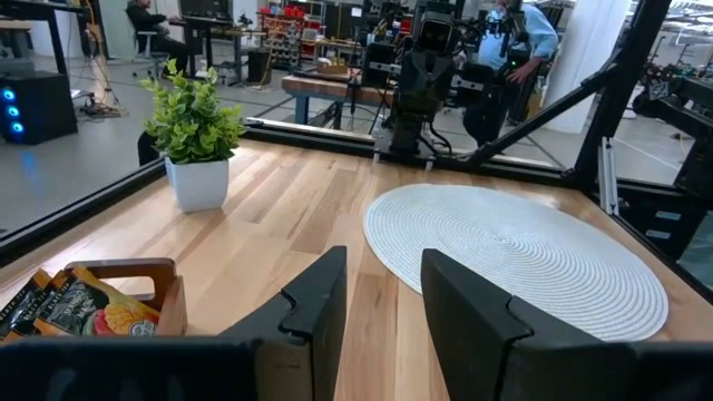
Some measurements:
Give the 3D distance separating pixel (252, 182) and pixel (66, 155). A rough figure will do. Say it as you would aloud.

Three hundred eleven centimetres

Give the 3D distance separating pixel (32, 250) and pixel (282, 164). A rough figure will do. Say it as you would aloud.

Thirty-seven centimetres

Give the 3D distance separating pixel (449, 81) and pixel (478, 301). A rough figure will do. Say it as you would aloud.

Fifty centimetres

